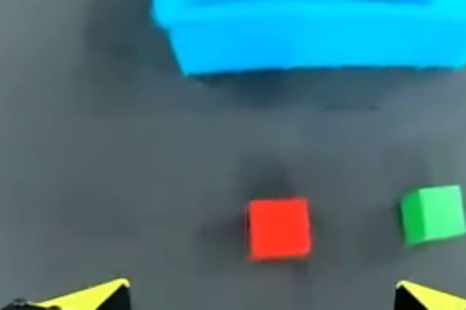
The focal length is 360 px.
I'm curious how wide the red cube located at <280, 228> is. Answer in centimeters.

3.3 cm

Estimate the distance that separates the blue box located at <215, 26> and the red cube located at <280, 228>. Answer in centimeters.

11.9 cm

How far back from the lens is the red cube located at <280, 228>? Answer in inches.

7.4 in

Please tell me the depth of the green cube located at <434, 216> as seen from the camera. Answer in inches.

7.6 in

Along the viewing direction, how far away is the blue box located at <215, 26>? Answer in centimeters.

19.8 cm

